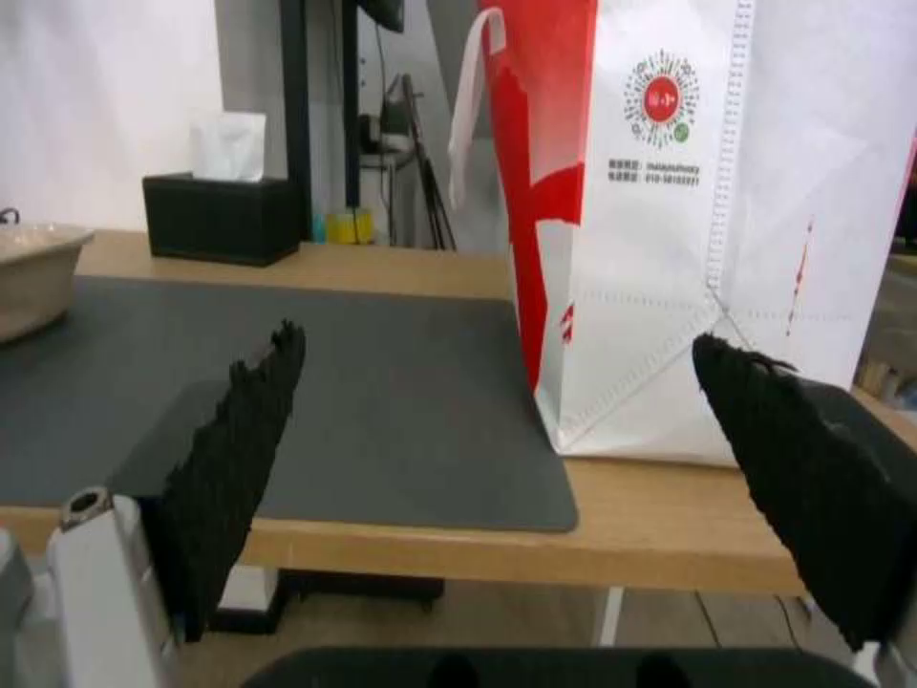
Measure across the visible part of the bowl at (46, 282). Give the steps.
Physical span ≈ 11.3 cm
Edge pixels: (46, 224), (46, 325)
Span in the image = 325 - 224 = 101 px
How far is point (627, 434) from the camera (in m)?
0.350
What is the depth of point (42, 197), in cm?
90.3
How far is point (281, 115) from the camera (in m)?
1.081
